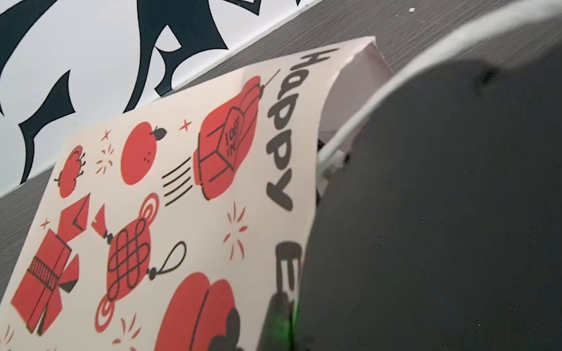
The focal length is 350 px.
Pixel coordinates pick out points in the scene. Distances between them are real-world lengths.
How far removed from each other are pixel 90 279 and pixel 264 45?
1.149ft

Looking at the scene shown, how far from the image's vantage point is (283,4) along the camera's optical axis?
19.11 inches

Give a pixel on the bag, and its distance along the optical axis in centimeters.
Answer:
(130, 251), 19.3 centimeters

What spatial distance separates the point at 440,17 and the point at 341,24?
120mm

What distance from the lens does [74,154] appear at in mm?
266

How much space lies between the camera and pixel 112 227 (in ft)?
0.704

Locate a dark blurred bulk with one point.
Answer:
(534, 223)

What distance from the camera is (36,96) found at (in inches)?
16.94

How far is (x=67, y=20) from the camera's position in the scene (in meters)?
0.385

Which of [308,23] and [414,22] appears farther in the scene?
[308,23]

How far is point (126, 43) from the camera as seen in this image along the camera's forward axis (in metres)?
0.431

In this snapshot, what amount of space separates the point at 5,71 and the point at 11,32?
4.8 centimetres

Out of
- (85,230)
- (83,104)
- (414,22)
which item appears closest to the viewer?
(85,230)

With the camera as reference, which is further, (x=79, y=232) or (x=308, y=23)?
(x=308, y=23)

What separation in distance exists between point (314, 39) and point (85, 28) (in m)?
0.282

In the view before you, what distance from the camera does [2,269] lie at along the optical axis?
418mm

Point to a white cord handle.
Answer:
(497, 24)

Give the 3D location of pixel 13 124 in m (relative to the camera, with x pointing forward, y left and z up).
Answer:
(0.444, 0.339, 0.063)

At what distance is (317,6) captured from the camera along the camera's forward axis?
1.525 ft

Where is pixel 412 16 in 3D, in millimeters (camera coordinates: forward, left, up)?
(406, -165, 186)
